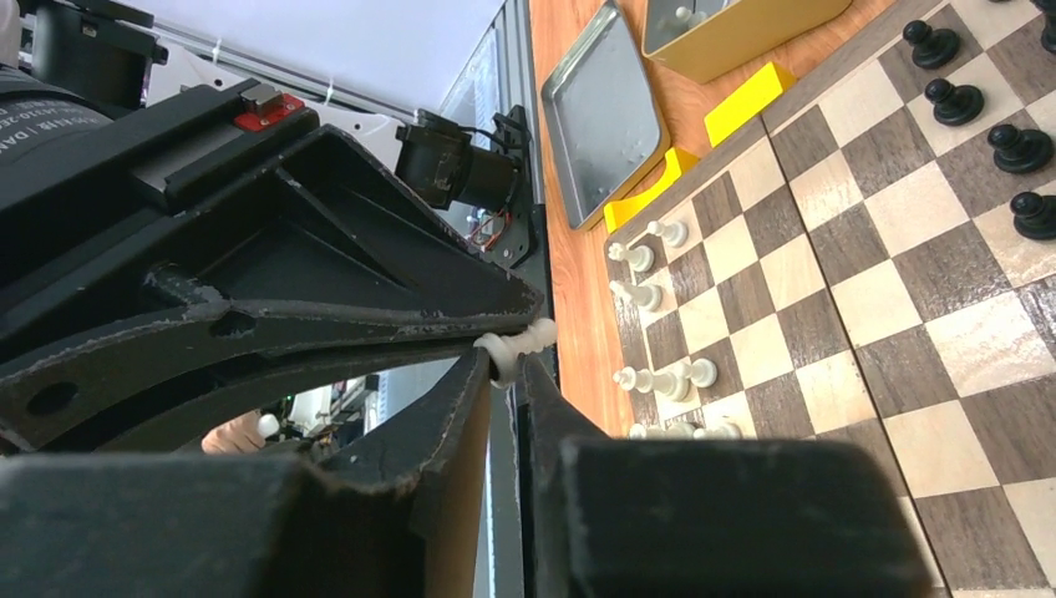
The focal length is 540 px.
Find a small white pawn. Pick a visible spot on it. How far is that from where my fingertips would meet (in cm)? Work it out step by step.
Where the fingertips would meet: at (501, 360), depth ≈ 14.9 cm
Small white pawn: at (635, 256), depth ≈ 35.2 cm
Forward = object depth − fingertip depth = 35.2 − 14.9 = 20.3 cm
Right of the fingertips ≈ 8.0 cm
Down from the fingertips ≈ -4.4 cm
Straight-line distance = √(forward² + right² + down²) = √(20.3² + 8.0² + (-4.4)²) = 22.3 cm
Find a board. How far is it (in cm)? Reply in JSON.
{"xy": [856, 280], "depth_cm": 23.6}
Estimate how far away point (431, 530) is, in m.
0.063
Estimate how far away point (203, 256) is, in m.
0.128
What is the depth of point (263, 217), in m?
0.140
